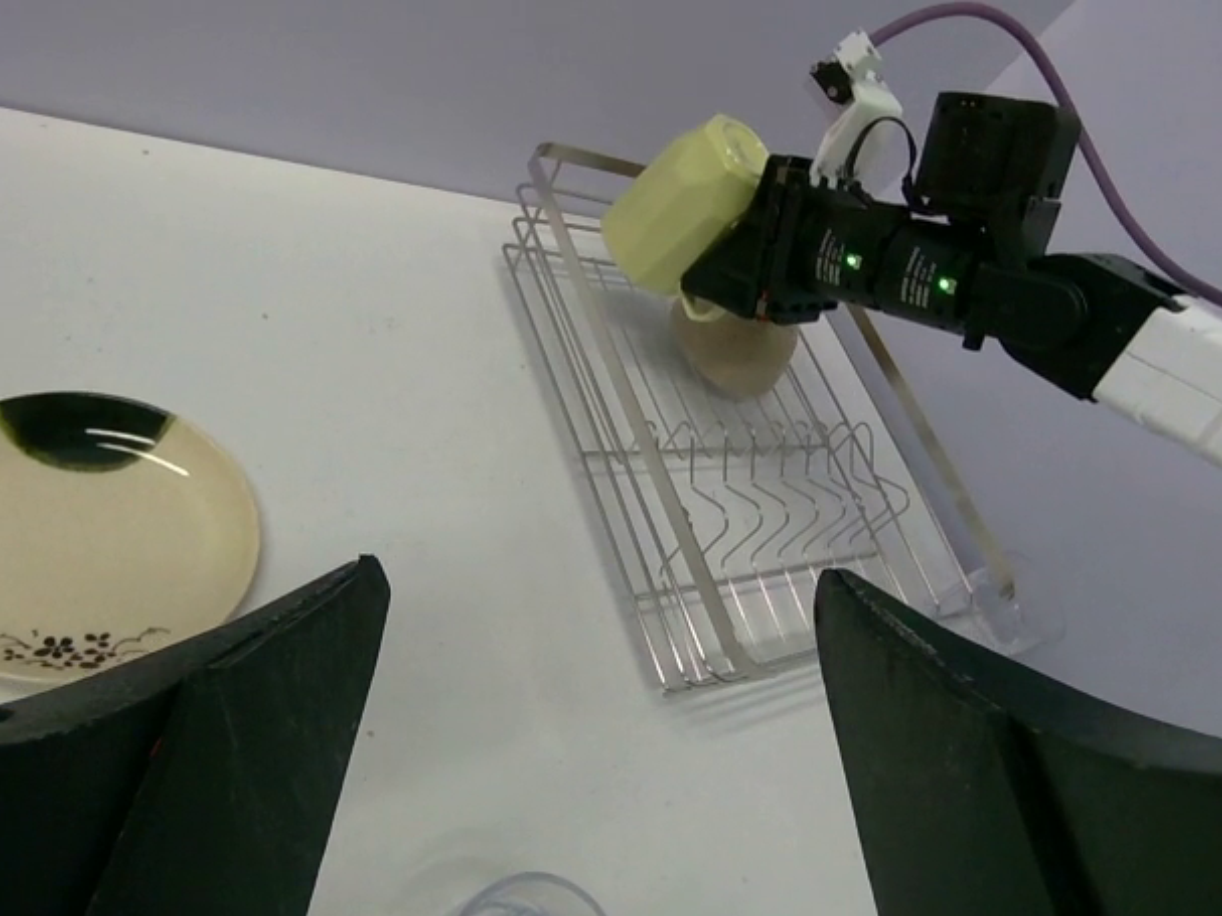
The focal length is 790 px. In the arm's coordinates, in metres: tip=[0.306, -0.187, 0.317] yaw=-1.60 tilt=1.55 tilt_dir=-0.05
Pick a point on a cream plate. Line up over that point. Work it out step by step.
Cream plate: at (123, 528)
Going straight down, the gripper lands at: (264, 872)
Offset right in the image: about -0.110 m
Offset up in the image: about 0.143 m
Image right, in the arm's axes = (cos(yaw), sin(yaw)) = (cos(-1.60), sin(-1.60)) = (-0.029, -1.000)
Image up, in the arm's axes = (-sin(yaw), cos(yaw)) = (1.000, -0.029)
Move = offset right * image right + offset up * image up = -0.110 * (-0.029, -1.000) + 0.143 * (1.000, -0.029) = (0.146, 0.106) m
Goal = tip + move = (0.306, -0.187) + (0.146, 0.106) = (0.452, -0.081) m
Distance to move = sqrt(0.146^2 + 0.106^2) = 0.180 m
Lined up to begin with (within 0.02 m)? 0.180 >= 0.02, so no
